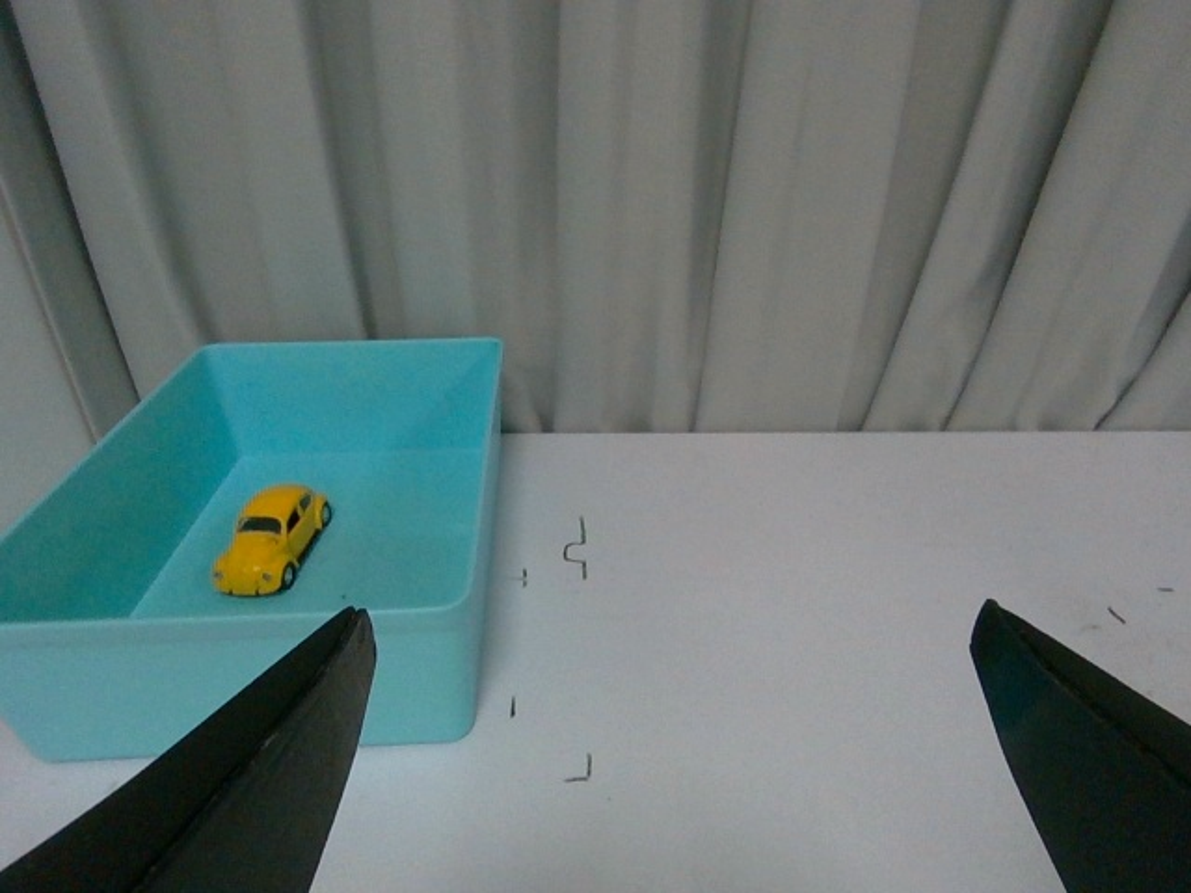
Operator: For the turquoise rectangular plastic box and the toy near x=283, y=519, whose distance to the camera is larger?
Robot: turquoise rectangular plastic box
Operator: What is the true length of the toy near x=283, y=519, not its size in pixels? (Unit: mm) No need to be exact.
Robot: 78
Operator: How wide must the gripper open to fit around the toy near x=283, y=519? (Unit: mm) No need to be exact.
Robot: 47
